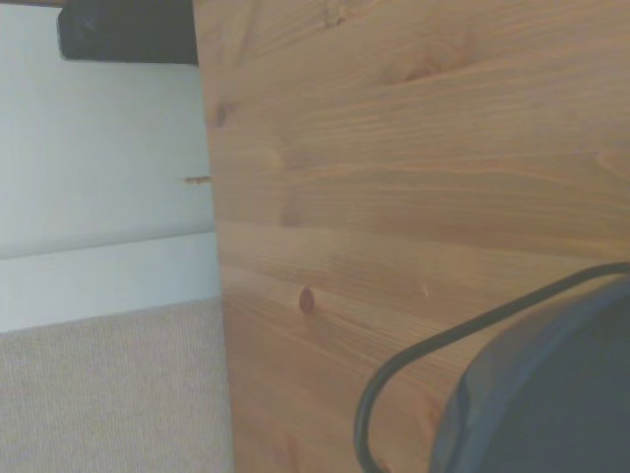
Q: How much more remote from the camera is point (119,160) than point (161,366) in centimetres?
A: 147.5 centimeters
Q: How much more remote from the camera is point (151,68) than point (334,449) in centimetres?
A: 170.9 centimeters
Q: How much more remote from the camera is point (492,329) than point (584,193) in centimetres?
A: 5.5 centimeters
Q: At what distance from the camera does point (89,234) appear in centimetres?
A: 205.5 centimeters
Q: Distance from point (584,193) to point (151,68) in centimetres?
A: 212.5 centimeters
